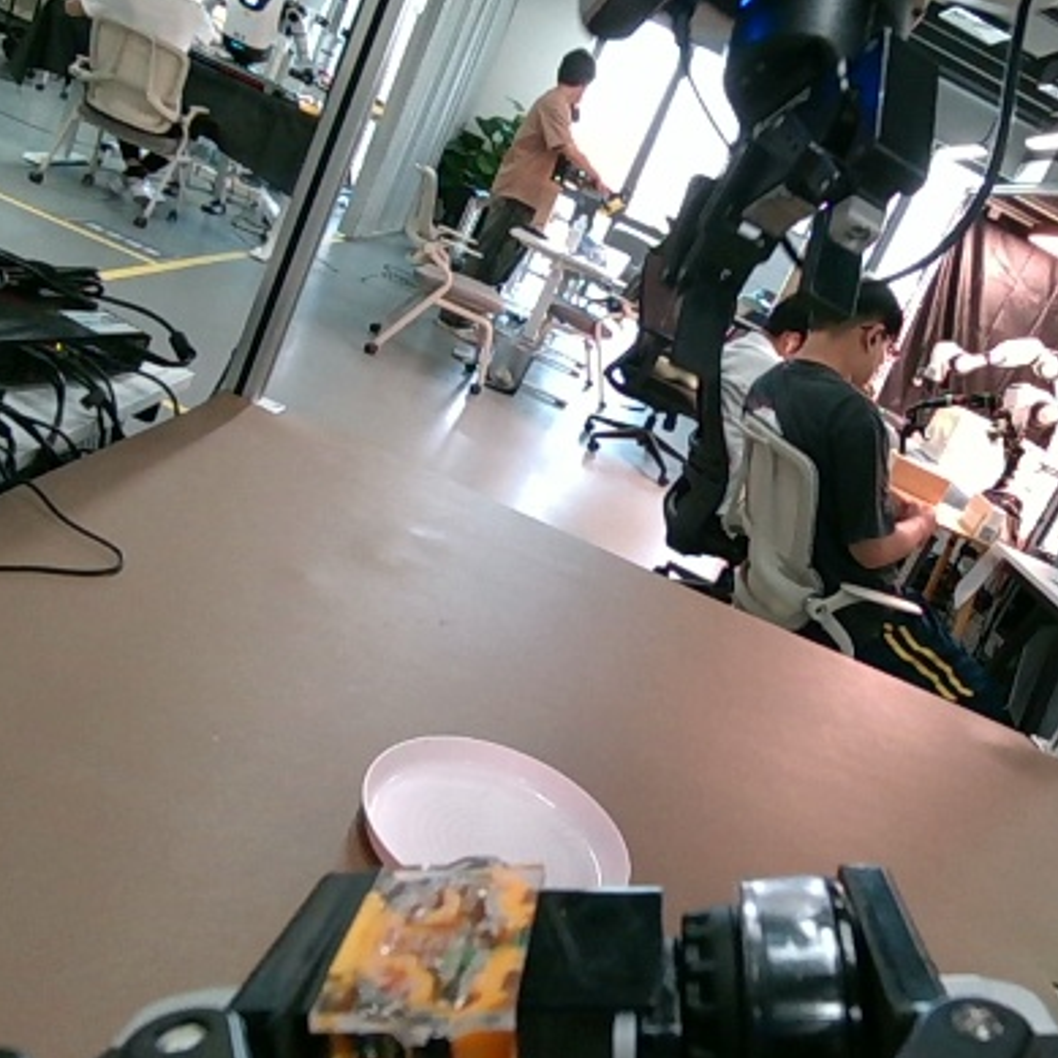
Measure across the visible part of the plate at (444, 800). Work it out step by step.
Physical span ≈ 18.0 cm
Edges: (362, 791), (615, 828)
Apparent span = √((615 - 362)² + (828 - 791)²) = 256 px
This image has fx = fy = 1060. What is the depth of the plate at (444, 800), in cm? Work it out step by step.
Depth = focal length × physical span / apparent span = 1060 × 18.0 / 256 = 74.5 cm
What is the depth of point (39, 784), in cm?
57.9
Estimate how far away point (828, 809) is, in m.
0.994
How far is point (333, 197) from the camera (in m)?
1.233
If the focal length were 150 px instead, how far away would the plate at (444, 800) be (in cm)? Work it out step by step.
Depth = focal length × physical span / apparent span = 150 × 18.0 / 256 = 10.5 cm
